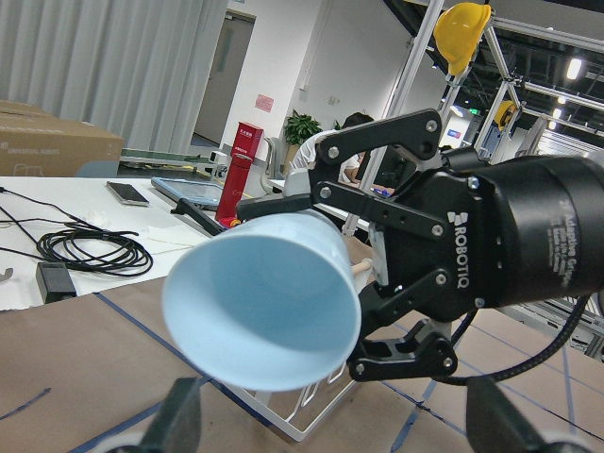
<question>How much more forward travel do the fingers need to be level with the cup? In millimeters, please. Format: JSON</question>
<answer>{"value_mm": 57}</answer>
